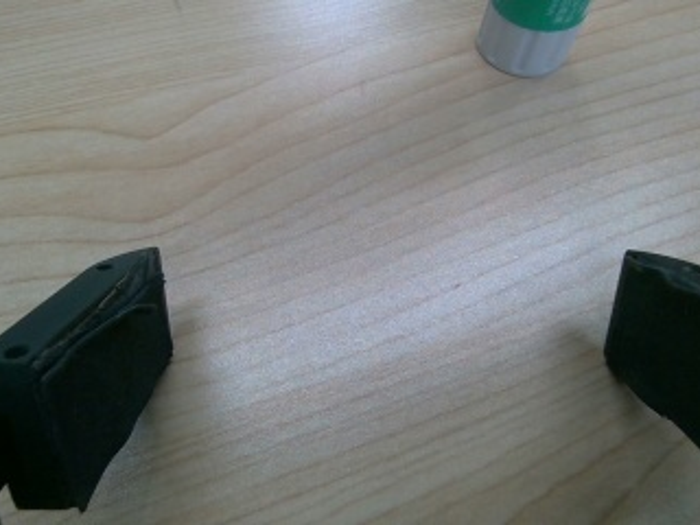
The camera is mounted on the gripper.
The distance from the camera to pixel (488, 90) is 128 mm.
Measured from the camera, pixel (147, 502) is 86 mm away.
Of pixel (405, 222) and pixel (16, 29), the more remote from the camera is pixel (16, 29).
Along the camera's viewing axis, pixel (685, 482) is 88 mm out.
